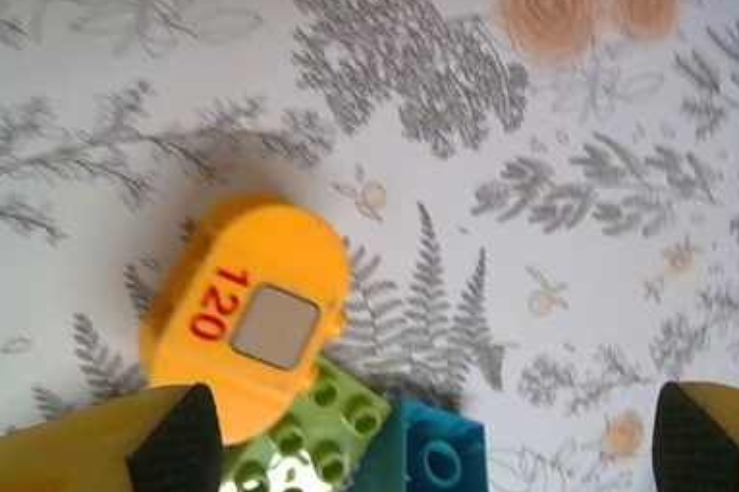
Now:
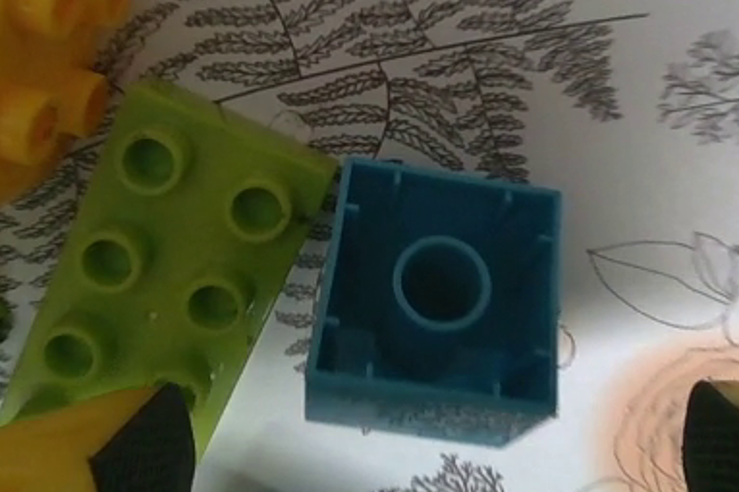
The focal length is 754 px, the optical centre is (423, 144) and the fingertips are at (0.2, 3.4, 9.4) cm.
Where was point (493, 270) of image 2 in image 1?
[460, 459]
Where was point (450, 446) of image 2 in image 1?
out of view
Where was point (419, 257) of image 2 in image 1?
[433, 451]
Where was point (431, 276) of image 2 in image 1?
[437, 460]
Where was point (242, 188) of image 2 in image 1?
[362, 412]
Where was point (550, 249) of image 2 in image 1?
[482, 451]
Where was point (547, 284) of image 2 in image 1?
[481, 467]
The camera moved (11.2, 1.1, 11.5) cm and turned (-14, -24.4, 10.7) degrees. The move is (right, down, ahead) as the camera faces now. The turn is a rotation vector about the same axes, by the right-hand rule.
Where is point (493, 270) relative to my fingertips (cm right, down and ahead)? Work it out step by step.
In image 1: (460, 459)
Lens distortion: small
Without the rotation = (460, 459) rotated by (14, 24.4, -10.7) degrees = (842, 240)
Parallax in x = 842 - 493 = 349 px
Pixels from centre = 842 - 423 = 419 px
Depth = (focal length · move right - pixels from centre · move ahead) / parallax = (754 · 11.2 - 419 · 11.5) / 349 = (8444.8 - 4818.5) / 349 = 3626.3 / 349 = 10.4 cm
Right of the camera = (x - centre x) · depth / focal length = (493 - 423) · 10.4 / 754 = 1.0 cm
Down from the camera = (y - centre y) · depth / focal length = (270 - 144) · 10.4 / 754 = 1.7 cm
Offset = (right, down, depth) - fingertips = (1.0, 1.7, 10.4) - (0.2, 3.4, 9.4) = (0.8, -1.7, 1.0) cm
Between the fingers? no
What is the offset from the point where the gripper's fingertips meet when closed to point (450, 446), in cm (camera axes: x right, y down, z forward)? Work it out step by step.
In image 1: out of view, so can't triangulate
Depth ≈ 12.9 cm
Right of the camera = (x - centre x) · depth / focal length = (450 - 423) · 12.9 / 754 = 0.5 cm
Down from the camera = (y - centre y) · depth / focal length = (446 - 144) · 12.9 / 754 = 5.2 cm
Offset = (right, down, depth) - fingertips = (0.5, 5.2, 12.9) - (0.2, 3.4, 9.4) = (0.3, 1.8, 3.5) cm
Between the fingers? no
